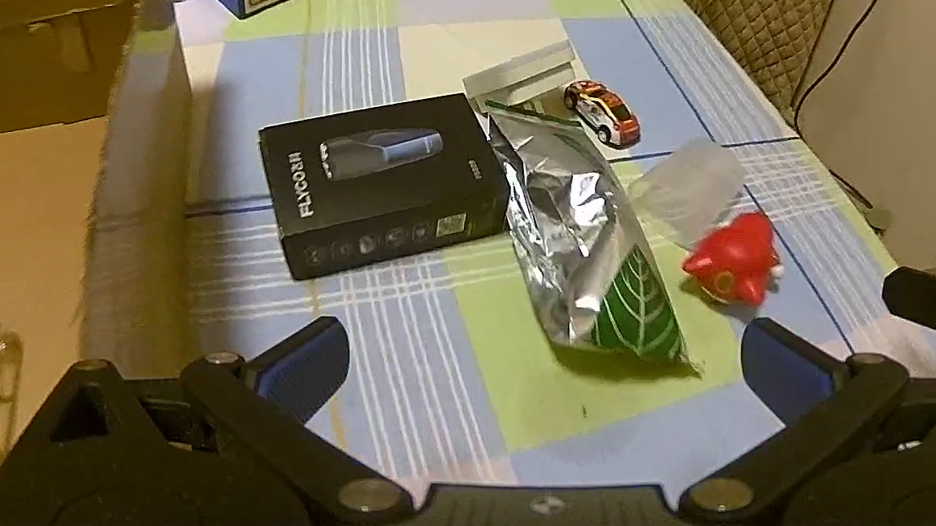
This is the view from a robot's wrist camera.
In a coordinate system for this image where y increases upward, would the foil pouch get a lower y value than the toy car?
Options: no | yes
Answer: yes
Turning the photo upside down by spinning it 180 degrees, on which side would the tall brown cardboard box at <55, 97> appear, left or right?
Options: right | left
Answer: right
